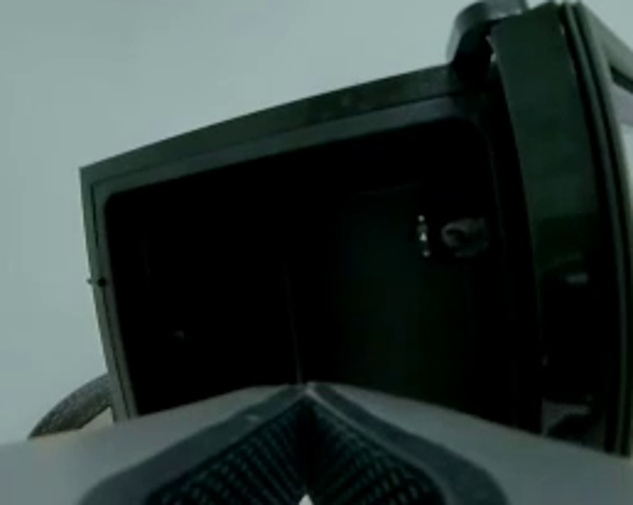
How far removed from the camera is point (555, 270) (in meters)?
0.146

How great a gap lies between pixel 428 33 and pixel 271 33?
38.6 centimetres

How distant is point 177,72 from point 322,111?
916 mm

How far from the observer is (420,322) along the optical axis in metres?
0.499

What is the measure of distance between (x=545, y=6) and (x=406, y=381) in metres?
0.490

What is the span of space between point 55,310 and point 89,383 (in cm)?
20.6

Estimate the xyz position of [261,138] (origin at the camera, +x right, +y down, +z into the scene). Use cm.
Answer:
(-3.7, -7.6, 23.8)

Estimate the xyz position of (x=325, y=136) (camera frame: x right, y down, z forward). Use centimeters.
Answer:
(0.5, -7.2, 22.2)

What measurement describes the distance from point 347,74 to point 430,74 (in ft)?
2.077

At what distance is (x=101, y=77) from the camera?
917 mm

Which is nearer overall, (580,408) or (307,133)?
(580,408)

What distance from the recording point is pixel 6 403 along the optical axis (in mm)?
681

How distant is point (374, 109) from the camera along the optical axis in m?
0.208

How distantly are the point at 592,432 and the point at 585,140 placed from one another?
5.20 inches

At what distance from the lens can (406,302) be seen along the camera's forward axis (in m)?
0.503

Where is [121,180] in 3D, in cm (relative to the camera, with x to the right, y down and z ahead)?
(-16.8, -5.9, 29.3)

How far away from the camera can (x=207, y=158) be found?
0.256 metres

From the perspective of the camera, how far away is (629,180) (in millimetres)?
126

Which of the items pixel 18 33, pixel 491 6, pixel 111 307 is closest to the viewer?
pixel 491 6

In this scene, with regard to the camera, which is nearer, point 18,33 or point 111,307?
point 111,307

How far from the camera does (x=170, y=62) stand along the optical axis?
3.077 ft

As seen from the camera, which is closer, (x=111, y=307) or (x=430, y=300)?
(x=111, y=307)

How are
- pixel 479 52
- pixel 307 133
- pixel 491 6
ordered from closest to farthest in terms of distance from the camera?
1. pixel 491 6
2. pixel 479 52
3. pixel 307 133
